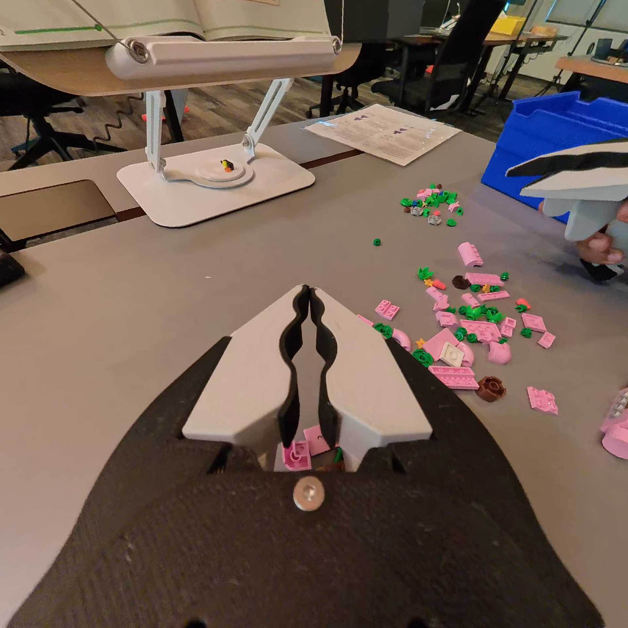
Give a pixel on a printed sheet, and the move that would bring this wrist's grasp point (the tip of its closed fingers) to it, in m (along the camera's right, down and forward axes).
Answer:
[380, 132], offset (0.135, -0.350, 0.377)

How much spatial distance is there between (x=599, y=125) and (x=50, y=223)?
77.1cm

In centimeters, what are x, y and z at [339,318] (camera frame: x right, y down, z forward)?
(1.0, 0.2, 10.7)

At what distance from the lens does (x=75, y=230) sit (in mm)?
277

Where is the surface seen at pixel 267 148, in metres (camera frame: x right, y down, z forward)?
(-0.076, -0.270, 0.430)

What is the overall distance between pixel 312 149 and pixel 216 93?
356.2cm

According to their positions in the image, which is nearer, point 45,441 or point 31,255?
point 45,441

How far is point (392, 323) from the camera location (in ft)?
0.754

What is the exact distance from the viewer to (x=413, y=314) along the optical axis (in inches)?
9.38

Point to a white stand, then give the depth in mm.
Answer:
(217, 183), 337 mm

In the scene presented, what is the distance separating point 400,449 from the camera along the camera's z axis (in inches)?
2.44

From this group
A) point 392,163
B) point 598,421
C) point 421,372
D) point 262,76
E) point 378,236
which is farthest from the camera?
point 392,163

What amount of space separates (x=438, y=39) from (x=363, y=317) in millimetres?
2762

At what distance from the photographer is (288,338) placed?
3.87 inches

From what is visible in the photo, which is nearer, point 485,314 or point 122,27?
point 122,27

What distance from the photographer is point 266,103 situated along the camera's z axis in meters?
0.332

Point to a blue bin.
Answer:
(560, 136)

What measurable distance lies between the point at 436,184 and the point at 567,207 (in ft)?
0.618

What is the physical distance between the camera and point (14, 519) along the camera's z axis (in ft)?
0.429

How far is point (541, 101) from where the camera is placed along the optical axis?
381 millimetres
